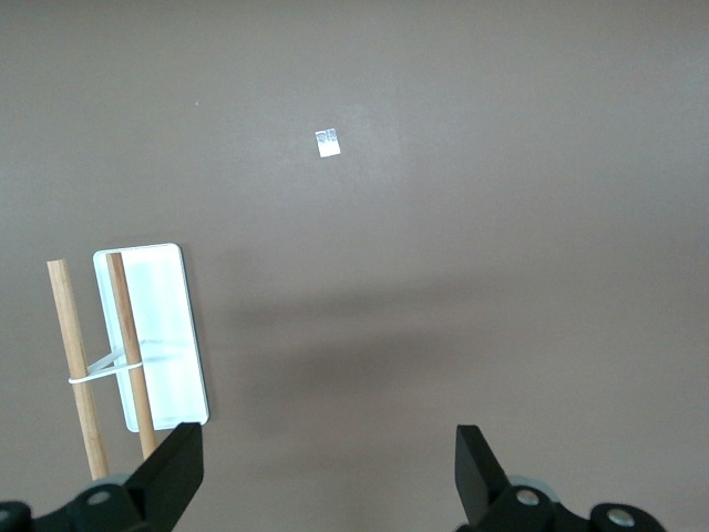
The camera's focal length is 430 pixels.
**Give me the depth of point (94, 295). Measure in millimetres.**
533 millimetres.

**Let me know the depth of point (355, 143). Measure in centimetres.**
51.5 centimetres.

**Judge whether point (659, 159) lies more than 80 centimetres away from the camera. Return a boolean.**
False

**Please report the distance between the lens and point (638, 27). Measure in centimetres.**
50.4 centimetres.

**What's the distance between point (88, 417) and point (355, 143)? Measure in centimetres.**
40.7 centimetres.

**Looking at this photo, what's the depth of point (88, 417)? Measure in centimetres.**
41.7 centimetres.

